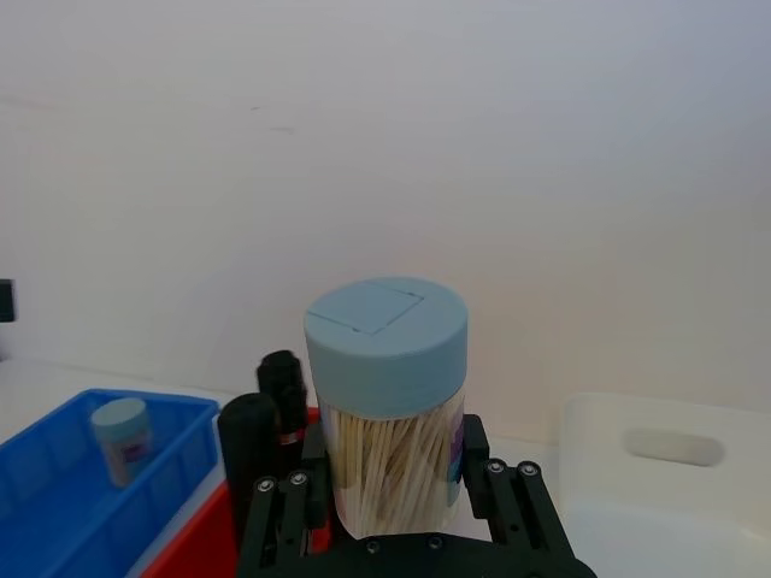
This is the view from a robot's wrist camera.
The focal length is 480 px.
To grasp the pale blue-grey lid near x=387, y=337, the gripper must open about 0.042 metres.
